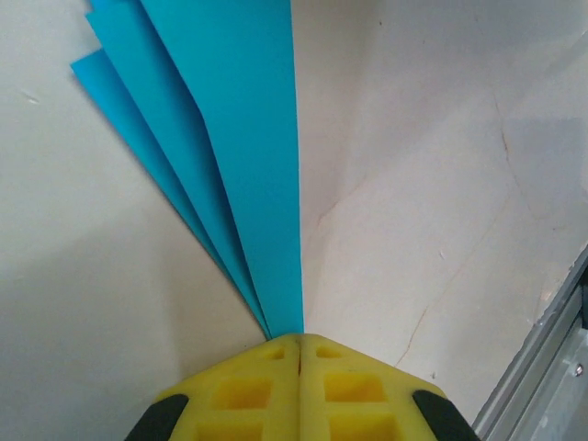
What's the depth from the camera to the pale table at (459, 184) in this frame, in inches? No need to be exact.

5

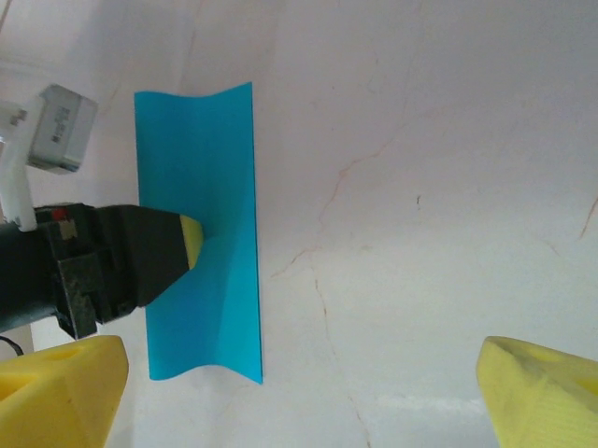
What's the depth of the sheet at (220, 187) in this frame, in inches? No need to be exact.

10

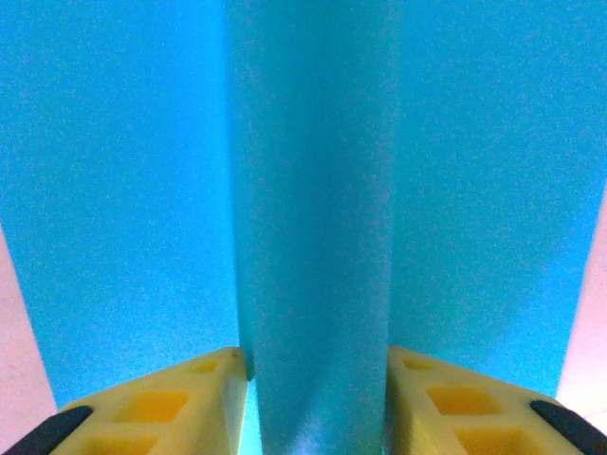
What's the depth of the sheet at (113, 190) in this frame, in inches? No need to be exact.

3

